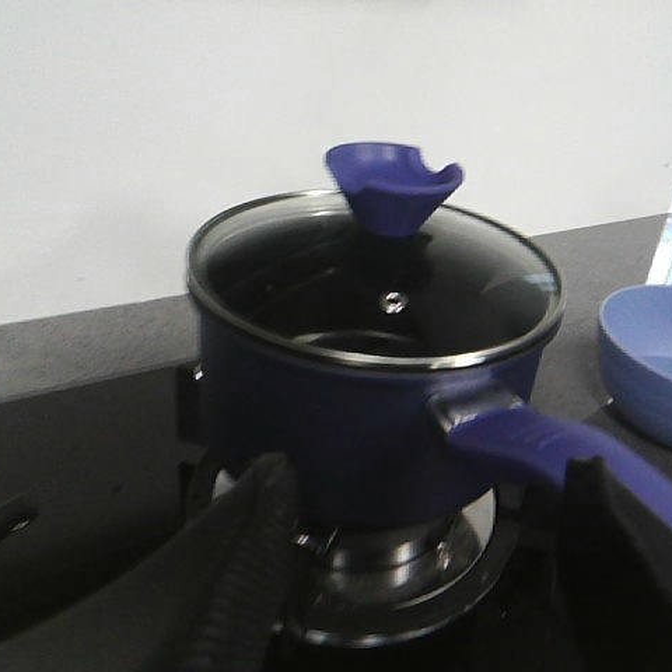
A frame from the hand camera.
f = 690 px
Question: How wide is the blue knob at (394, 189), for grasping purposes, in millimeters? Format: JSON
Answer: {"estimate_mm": 47}

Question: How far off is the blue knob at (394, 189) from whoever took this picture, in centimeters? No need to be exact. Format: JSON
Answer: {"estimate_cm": 27}

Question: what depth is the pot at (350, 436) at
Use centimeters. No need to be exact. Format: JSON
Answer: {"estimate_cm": 26}

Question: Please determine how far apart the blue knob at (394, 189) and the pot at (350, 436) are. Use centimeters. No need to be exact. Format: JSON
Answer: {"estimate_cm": 10}

